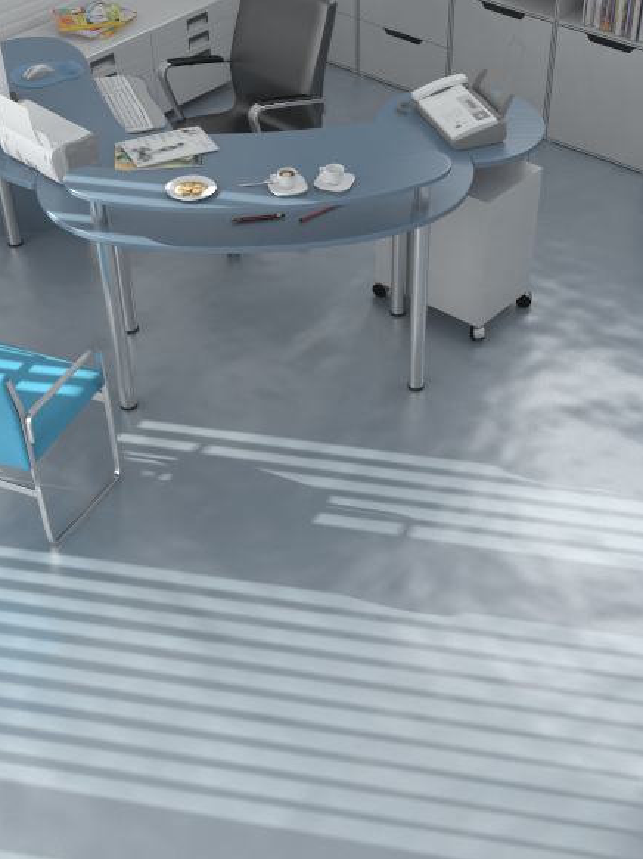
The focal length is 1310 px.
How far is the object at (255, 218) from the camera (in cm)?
425.9
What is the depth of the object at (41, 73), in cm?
502.8
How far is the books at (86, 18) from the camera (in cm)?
599.1
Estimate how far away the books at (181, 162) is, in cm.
457.0
